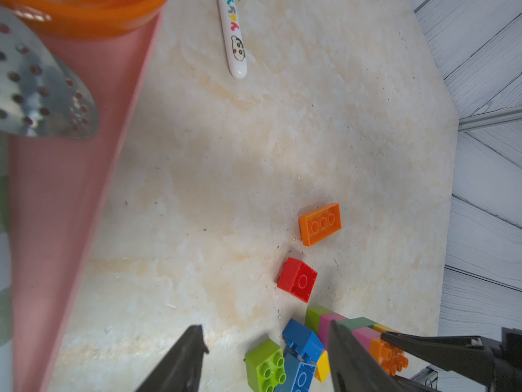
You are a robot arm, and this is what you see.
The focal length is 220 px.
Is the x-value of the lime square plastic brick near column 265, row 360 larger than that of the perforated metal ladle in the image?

Yes.

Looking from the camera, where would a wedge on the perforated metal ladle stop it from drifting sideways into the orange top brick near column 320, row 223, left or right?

Right.

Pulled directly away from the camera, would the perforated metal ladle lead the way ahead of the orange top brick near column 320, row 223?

No.

